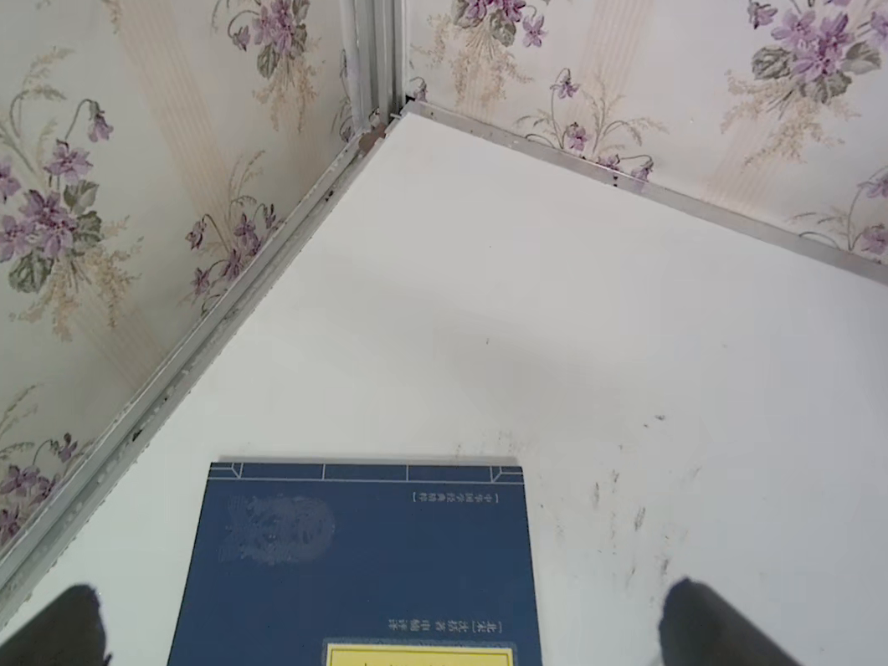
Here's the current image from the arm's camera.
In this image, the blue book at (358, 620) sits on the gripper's left.
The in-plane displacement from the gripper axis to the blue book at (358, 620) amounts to 2 cm to the left and 18 cm down.
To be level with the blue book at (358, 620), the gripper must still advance 12 cm.
